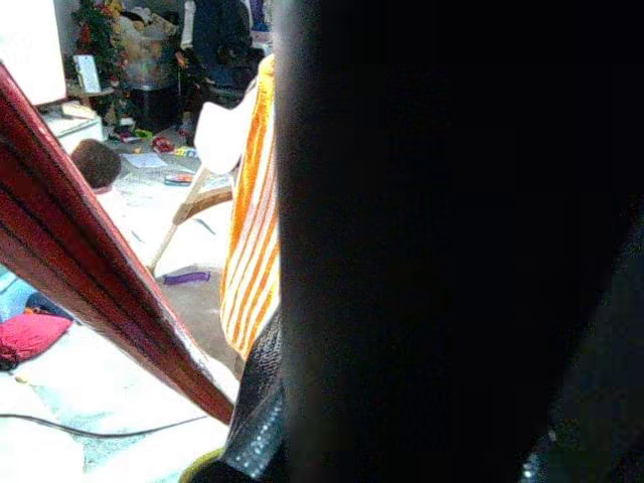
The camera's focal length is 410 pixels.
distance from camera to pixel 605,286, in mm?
62 millimetres
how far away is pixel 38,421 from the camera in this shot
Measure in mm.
896 millimetres
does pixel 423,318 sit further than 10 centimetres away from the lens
No
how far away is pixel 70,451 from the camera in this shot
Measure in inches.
33.5 inches
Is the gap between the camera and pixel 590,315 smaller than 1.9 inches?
No
